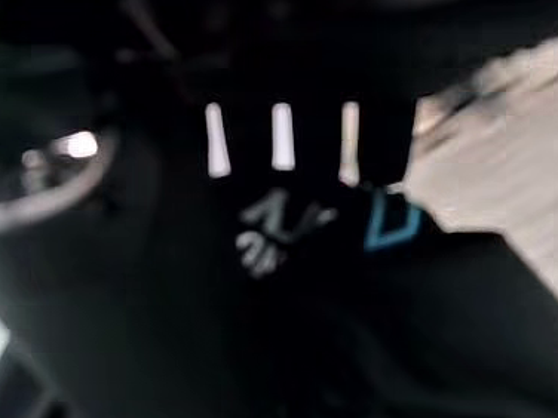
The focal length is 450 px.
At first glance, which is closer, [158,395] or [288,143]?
[158,395]

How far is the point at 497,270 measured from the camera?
0.102 metres

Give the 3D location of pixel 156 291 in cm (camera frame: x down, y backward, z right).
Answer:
(1.3, -7.2, -1.9)

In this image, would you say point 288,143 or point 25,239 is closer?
point 25,239

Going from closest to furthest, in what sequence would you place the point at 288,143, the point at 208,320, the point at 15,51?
the point at 15,51
the point at 208,320
the point at 288,143

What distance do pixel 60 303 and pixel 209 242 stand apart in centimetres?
2.4

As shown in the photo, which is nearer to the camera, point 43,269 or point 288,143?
point 43,269

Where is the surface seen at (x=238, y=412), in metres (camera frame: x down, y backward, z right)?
(0.040, -0.089, -0.008)

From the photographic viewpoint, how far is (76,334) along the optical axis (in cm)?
7.1

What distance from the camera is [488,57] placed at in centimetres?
6.3

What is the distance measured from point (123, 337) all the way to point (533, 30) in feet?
0.249

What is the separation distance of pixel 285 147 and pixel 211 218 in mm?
40

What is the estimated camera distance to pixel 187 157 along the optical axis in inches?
2.81

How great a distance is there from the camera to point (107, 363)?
0.246 ft

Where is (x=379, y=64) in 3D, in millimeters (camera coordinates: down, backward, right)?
(-21, -64, 15)

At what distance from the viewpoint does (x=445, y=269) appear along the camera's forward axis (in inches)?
3.98

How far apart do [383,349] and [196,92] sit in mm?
67

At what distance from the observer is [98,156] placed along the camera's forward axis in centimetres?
6.4

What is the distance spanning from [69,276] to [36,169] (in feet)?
0.051

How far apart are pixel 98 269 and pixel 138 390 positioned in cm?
2.5

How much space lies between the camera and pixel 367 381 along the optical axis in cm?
9.8

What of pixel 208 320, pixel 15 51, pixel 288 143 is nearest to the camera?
pixel 15 51

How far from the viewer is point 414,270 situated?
10.2 centimetres
